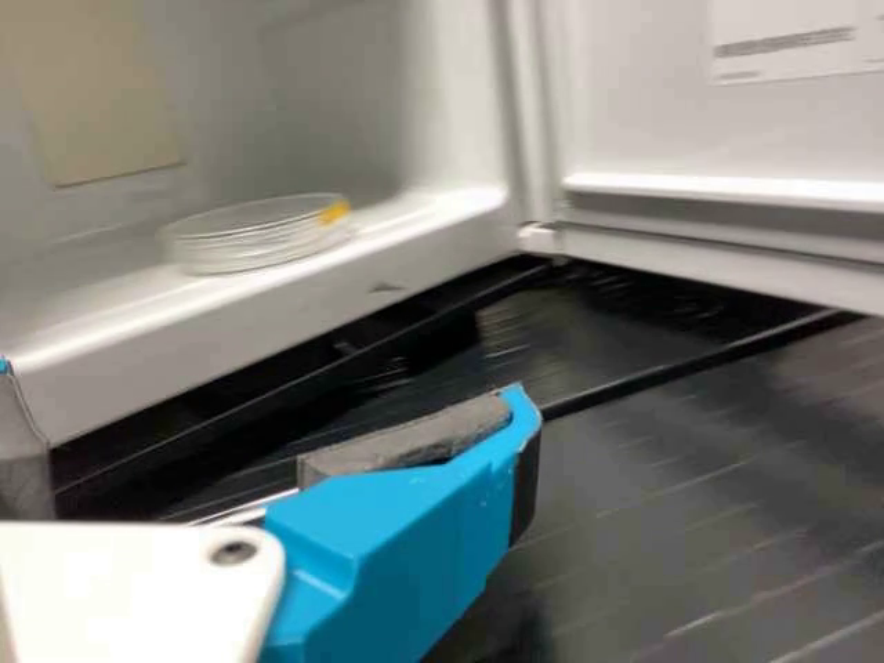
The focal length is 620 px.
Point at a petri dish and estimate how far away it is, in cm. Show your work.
Position in the image: (256, 229)
Opposite edges: (166, 254), (350, 215)
Size in pixels = sqrt((350 - 166)^2 + (254 - 215)^2) = 188 px
Real size: about 9.4 cm
Depth = focal length * real size / size in pixels = 620 * 9.4 / 188 = 31.0 cm
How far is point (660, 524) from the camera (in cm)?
20.0
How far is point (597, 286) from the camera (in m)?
0.401
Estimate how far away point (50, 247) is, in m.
0.454
